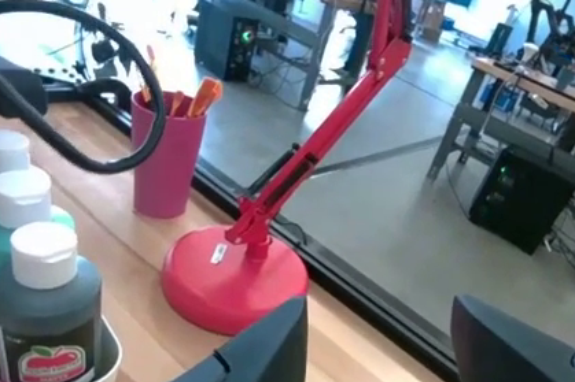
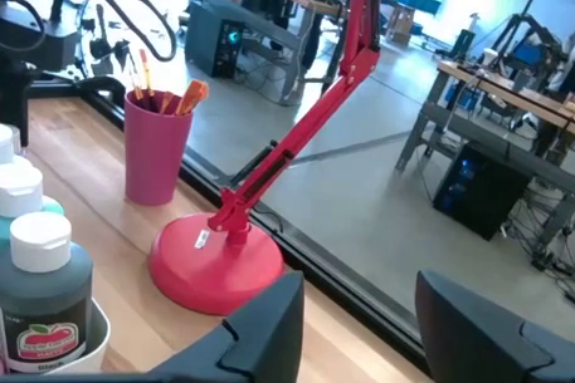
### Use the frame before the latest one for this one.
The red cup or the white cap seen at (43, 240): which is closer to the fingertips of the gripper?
the white cap

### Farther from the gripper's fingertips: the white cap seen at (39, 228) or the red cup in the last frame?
the red cup

